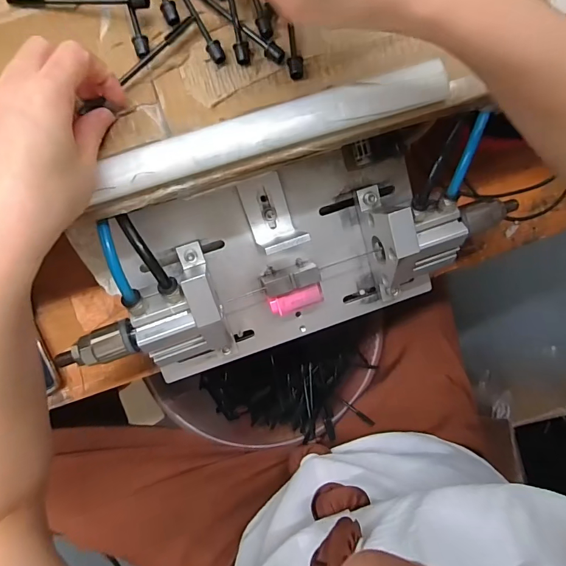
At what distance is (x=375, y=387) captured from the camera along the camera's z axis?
21.95 inches

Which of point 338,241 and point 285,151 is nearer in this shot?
point 285,151

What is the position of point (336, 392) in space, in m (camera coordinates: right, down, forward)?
(0.078, 0.159, 0.582)

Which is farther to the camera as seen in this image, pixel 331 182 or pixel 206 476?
pixel 206 476

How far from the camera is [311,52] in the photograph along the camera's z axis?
0.918 feet

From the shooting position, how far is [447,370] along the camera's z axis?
21.22 inches

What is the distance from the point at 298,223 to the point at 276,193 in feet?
0.113

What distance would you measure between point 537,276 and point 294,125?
0.976 meters

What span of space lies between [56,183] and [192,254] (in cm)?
14.3

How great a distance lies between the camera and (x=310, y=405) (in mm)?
562

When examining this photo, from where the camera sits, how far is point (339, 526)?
27.8 centimetres

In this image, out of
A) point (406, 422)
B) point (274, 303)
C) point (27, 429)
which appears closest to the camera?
point (27, 429)

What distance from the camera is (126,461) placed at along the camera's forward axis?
479mm

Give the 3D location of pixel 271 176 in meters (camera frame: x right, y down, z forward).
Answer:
(-0.010, -0.093, 0.351)

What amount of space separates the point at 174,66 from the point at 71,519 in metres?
0.458

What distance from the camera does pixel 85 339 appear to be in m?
0.322

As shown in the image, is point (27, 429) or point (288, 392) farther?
point (288, 392)

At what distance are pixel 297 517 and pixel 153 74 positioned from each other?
41.9cm

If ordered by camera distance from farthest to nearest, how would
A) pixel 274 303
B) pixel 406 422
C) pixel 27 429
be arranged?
pixel 406 422, pixel 274 303, pixel 27 429

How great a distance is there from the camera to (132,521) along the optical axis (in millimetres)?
461

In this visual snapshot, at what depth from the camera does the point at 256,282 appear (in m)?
0.374

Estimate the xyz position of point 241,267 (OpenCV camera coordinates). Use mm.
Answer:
(-39, -14, 369)

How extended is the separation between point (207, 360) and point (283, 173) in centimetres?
18.6
